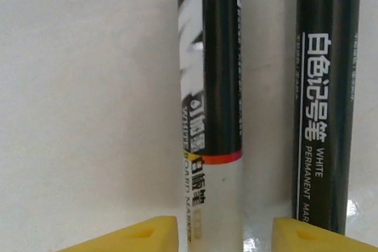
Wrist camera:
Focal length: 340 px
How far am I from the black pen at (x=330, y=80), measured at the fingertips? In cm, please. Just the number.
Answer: 5.1
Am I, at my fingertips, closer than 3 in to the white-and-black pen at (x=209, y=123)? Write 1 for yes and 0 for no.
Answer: 1
